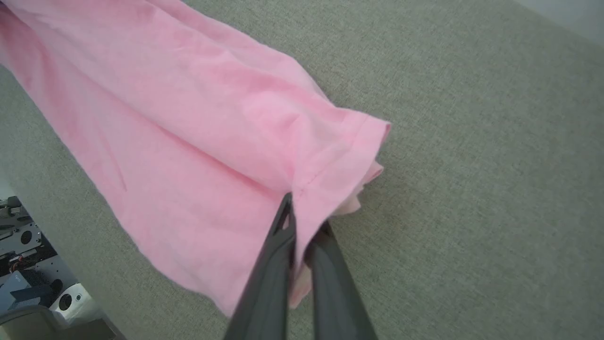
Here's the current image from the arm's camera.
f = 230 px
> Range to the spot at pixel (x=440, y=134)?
Maybe 17.9 cm.
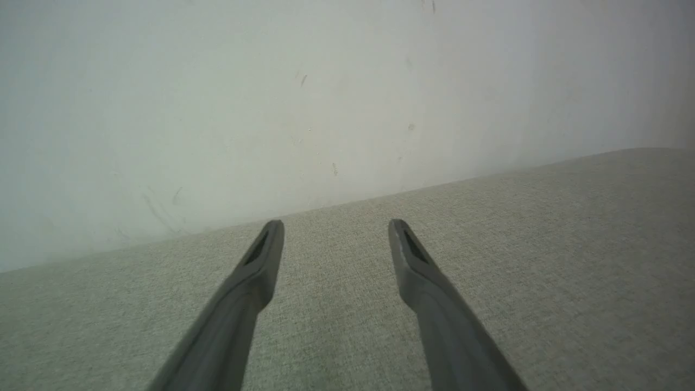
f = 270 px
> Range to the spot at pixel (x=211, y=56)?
Maybe 31.0 cm.
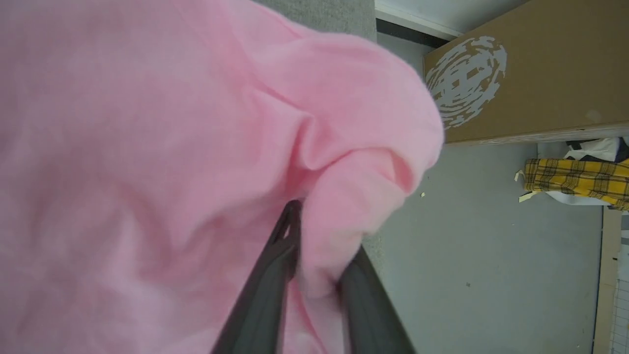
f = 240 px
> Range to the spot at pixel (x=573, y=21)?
Maybe 36.9 cm.
